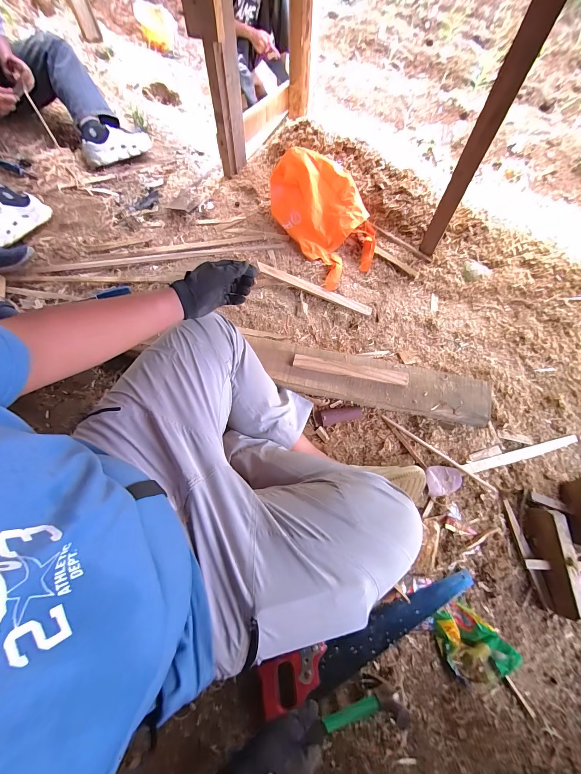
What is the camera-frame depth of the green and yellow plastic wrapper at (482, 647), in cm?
54.7
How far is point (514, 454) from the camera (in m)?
0.69
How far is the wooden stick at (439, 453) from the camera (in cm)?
69.9
